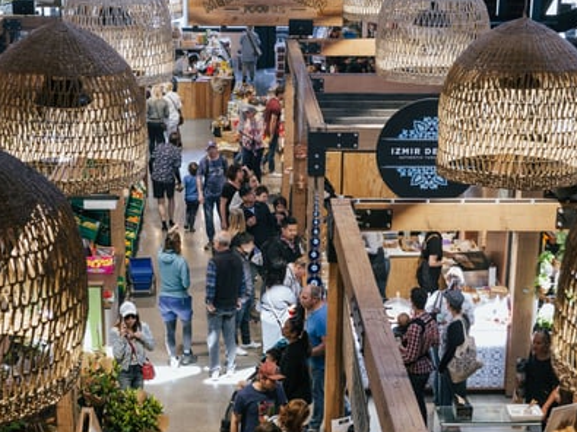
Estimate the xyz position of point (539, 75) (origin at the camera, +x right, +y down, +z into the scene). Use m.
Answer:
(1.01, -0.57, 5.08)

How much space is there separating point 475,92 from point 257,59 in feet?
58.0

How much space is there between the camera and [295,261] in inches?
435

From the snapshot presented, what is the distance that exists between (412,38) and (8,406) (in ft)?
16.1

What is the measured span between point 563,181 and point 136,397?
4157 mm

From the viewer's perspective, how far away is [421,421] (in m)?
4.51

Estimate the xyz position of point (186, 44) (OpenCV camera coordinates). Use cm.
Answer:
(-184, -308, 2249)

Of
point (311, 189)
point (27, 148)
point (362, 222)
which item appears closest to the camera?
point (27, 148)

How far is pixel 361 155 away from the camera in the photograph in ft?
45.8

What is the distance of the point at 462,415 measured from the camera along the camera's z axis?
802 cm

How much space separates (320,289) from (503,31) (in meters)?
4.53

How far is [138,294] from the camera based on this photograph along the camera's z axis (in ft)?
40.2

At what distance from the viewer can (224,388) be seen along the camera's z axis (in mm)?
10017

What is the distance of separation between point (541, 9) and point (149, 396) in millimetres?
9913

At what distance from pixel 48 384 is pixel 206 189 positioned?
10.7 meters

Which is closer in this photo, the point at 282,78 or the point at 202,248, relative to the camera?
the point at 202,248

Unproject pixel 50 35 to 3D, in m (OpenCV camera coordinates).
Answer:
(-0.94, -0.72, 4.96)

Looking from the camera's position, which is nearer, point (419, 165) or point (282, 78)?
point (419, 165)

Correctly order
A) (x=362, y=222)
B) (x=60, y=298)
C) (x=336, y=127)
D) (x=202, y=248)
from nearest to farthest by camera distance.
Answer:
(x=60, y=298) → (x=362, y=222) → (x=336, y=127) → (x=202, y=248)

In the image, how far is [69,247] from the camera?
3.06 metres

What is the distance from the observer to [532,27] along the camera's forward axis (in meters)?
5.25

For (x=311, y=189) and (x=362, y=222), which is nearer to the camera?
(x=362, y=222)

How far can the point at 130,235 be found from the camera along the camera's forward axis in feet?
41.1
